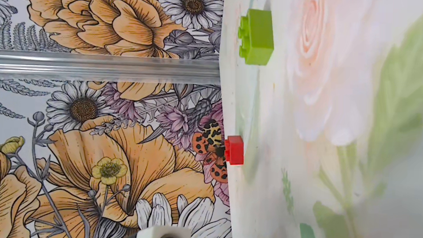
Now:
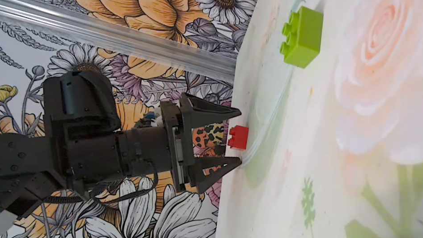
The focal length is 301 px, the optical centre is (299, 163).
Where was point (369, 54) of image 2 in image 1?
[305, 47]
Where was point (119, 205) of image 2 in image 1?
[139, 224]
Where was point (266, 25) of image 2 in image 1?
[234, 24]
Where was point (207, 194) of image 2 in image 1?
[218, 196]
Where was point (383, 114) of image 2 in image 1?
[322, 103]
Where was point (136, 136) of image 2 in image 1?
moved
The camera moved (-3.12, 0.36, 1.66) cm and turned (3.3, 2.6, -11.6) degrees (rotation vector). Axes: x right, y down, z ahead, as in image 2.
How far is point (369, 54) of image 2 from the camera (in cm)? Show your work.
Same point in image 1: (305, 47)
Lens distortion: small, but non-square pixels can throw off triangulation
Depth ≈ 16.7 cm
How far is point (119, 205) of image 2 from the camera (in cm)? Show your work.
Same point in image 1: (139, 224)
Lens distortion: small, but non-square pixels can throw off triangulation
Depth ≈ 60.2 cm
